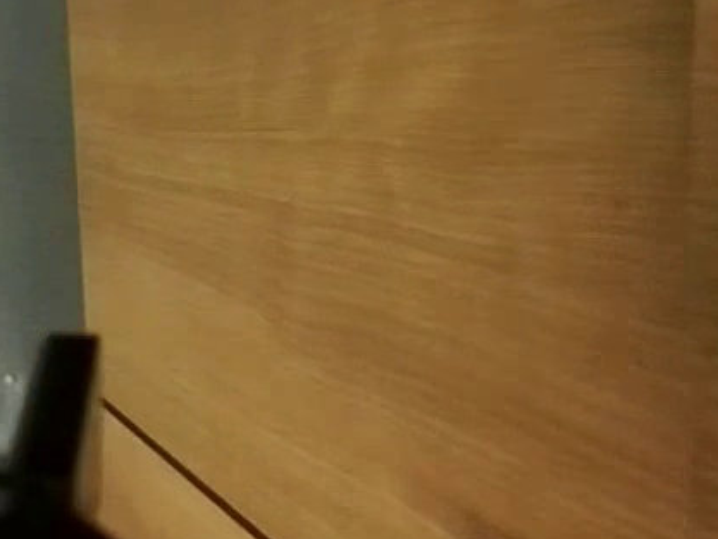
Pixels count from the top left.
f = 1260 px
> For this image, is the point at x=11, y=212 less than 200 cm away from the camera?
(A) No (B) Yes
B
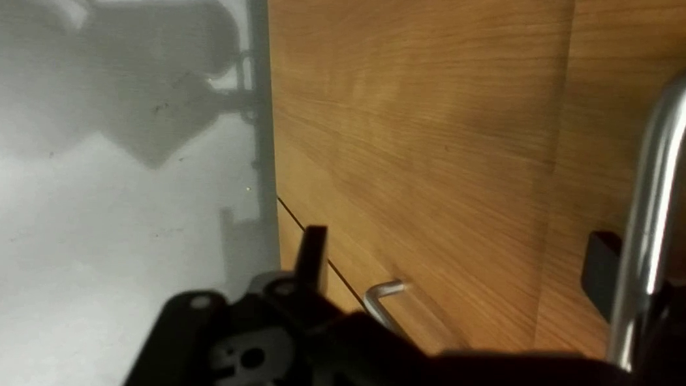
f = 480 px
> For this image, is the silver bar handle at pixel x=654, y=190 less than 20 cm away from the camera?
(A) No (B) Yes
B
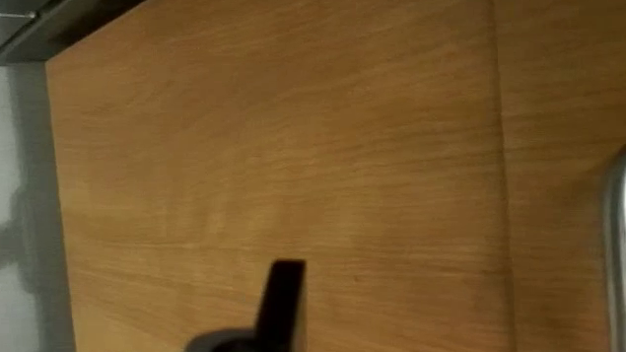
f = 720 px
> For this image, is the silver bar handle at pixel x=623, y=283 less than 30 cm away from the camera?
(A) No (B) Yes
B
